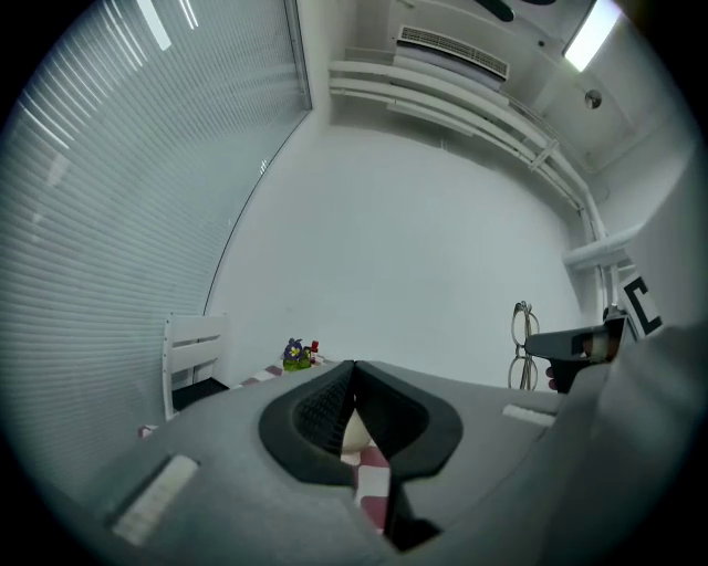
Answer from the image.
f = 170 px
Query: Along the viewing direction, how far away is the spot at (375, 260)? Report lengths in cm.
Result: 95.4 cm
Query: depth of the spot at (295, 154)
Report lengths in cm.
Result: 92.1 cm
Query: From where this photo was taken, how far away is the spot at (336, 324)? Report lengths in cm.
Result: 89.1 cm
